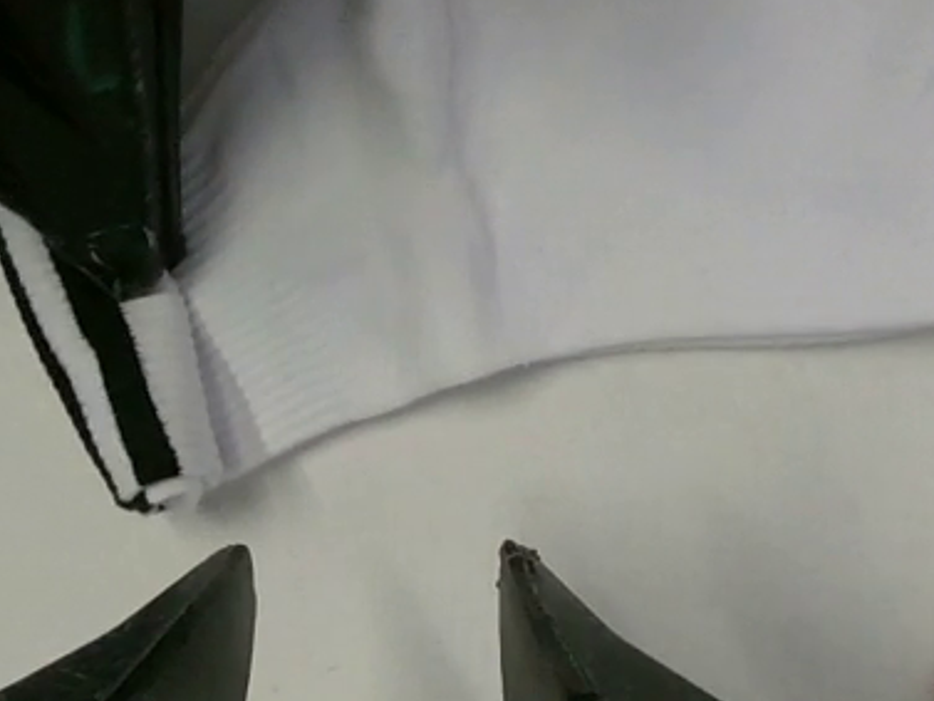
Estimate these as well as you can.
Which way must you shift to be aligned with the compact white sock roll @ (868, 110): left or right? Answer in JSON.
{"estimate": "right"}
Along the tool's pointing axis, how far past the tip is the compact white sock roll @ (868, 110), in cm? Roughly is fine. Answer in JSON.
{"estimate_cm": 9}
